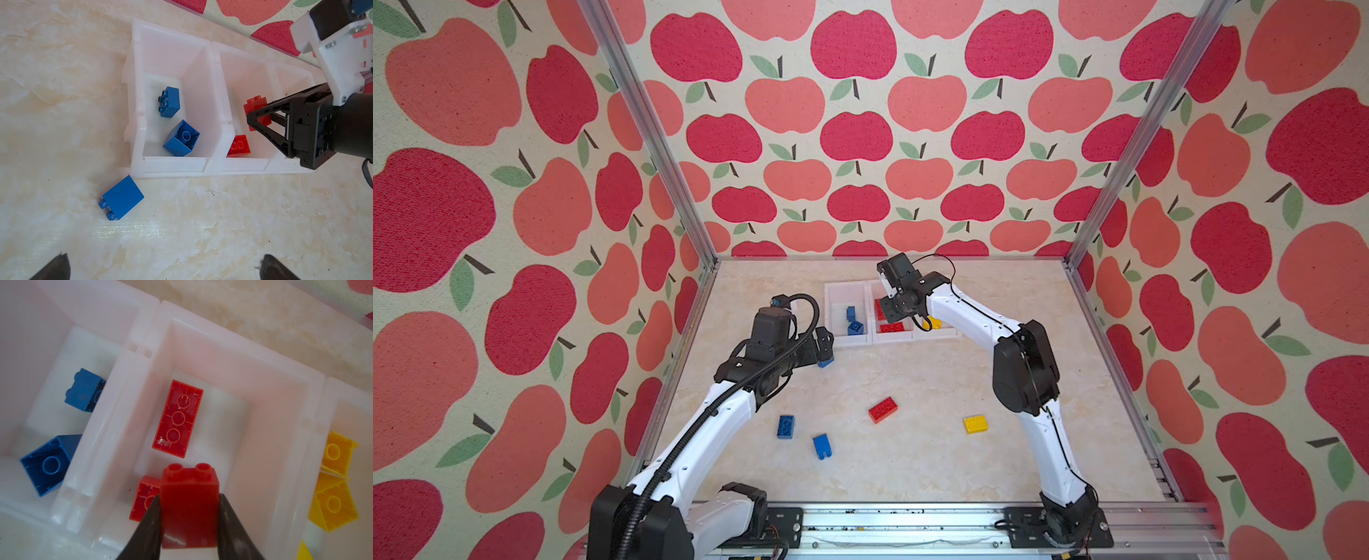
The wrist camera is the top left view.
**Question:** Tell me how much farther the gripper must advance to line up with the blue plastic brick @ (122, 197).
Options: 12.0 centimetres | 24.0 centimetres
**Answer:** 12.0 centimetres

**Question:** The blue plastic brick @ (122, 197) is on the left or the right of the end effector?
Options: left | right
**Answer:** left

